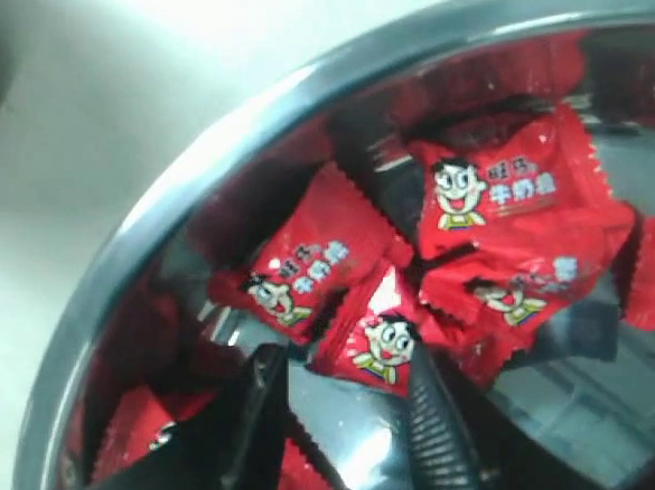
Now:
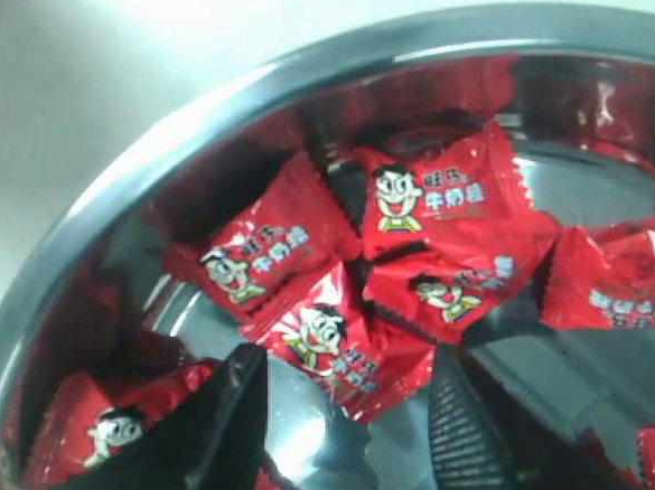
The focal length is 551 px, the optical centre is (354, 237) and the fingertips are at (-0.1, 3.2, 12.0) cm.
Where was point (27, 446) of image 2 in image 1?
[91, 461]
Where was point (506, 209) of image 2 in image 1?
[581, 199]
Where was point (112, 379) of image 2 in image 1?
[172, 395]
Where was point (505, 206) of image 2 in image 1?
[580, 196]
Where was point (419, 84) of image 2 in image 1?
[479, 70]
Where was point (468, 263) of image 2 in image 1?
[524, 266]
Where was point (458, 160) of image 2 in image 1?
[526, 148]
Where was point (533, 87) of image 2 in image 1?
[603, 64]
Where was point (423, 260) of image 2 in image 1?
[480, 261]
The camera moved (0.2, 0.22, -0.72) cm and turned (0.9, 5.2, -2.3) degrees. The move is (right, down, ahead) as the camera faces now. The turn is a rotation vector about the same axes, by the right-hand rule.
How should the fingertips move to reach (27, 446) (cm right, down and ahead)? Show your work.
Same point in image 1: (91, 461)
Lens distortion: small
With the camera's turn undone = (91, 461) rotated by (-0.9, -5.2, 2.3) degrees = (15, 470)
Shift in y = 470 - 446 = 24 px
Pixels from centre = 470 - 237 = 233 px
Depth = (focal length * move down - pixels from centre * move ahead) / shift = (551 * 0.22 - 233 * (-0.72)) / 24 = (121.22 - (-167.76)) / 24 = 288.98 / 24 = 12.0 cm
Right of the camera = (x - centre x) * depth / focal length = (27 - 354) * 12.0 / 551 = -7.1 cm
Down from the camera = (y - centre y) * depth / focal length = (446 - 237) * 12.0 / 551 = 4.6 cm
From the fingertips = (right, down, depth) - fingertips = (-7.1, 4.6, 12.0) - (-0.1, 3.2, 12.0) = (-7.0, 1.4, 0.0) cm
If I closed now, would that point be between the fingertips? no
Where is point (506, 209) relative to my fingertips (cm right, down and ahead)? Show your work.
Same point in image 1: (581, 199)
Lens distortion: small
With the camera's turn undone = (581, 199) rotated by (-0.9, -5.2, 2.3) degrees = (525, 217)
Shift in x = 525 - 506 = 19 px
Pixels from centre = 525 - 354 = 171 px
Depth = (focal length * move right - pixels from centre * move ahead) / shift = (551 * 0.2 - 171 * (-0.72)) / 19 = (110.2 - (-123.12)) / 19 = 233.32 / 19 = 12.3 cm
Right of the camera = (x - centre x) * depth / focal length = (506 - 354) * 12.3 / 551 = 3.4 cm
Down from the camera = (y - centre y) * depth / focal length = (209 - 237) * 12.3 / 551 = -0.6 cm
From the fingertips = (right, down, depth) - fingertips = (3.4, -0.6, 12.3) - (-0.1, 3.2, 12.0) = (3.5, -3.8, 0.3) cm
If I closed now, would that point be between the fingertips? no
